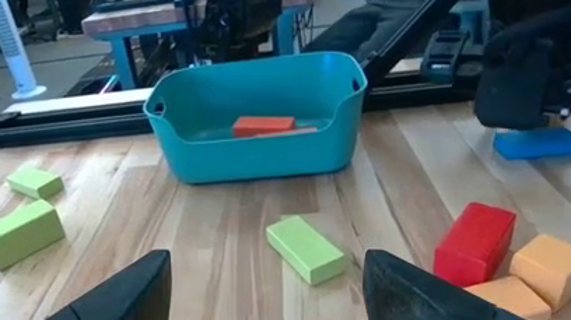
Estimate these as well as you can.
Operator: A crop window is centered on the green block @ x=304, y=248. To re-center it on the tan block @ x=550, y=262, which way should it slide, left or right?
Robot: Right.
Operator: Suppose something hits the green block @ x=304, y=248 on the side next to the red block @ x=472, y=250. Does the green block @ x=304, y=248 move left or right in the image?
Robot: Left.
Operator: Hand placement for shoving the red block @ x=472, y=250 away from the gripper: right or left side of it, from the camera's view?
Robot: Left.
